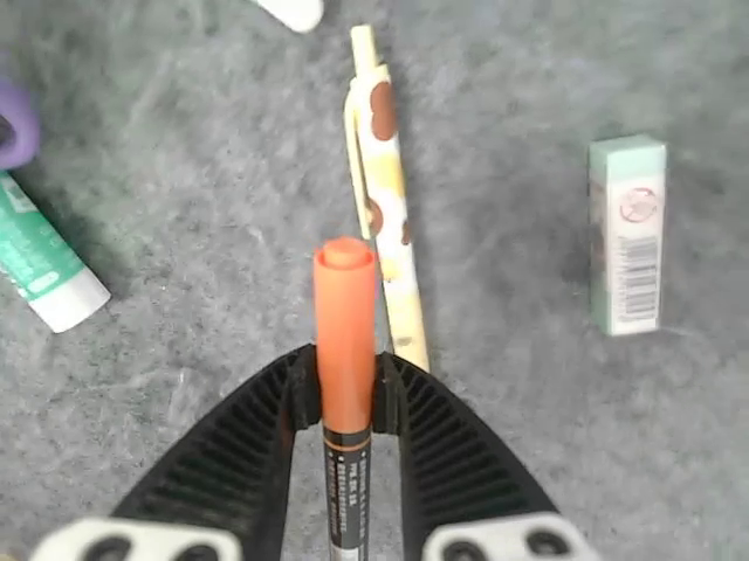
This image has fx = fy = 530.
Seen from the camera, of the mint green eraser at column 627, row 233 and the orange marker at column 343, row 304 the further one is the mint green eraser.
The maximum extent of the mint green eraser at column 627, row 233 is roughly 2.4 in.
